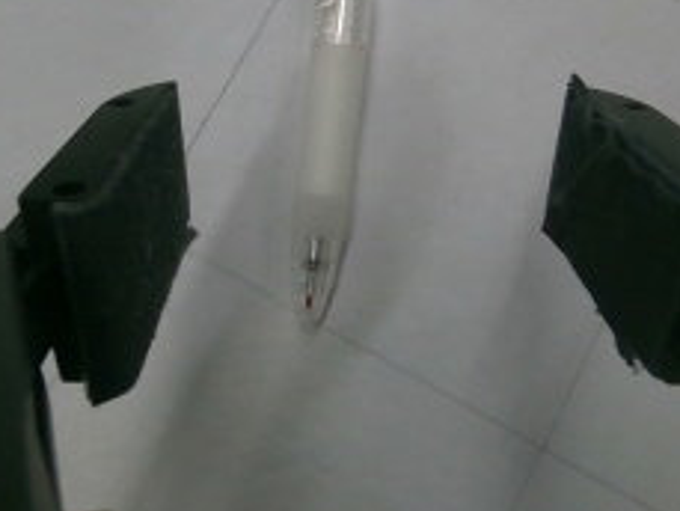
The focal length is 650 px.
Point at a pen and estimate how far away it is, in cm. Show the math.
Pixel: (325, 212)
Opposite edges: (310, 73), (363, 81)
Apparent size = √((363 − 310)² + (81 − 73)²) = 54 px
Real size ≈ 1.1 cm
Depth = focal length × real size / apparent size = 650 × 1.1 / 54 = 13.2 cm
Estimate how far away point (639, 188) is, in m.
0.084
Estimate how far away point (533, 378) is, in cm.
13.0
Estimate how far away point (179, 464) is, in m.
0.128
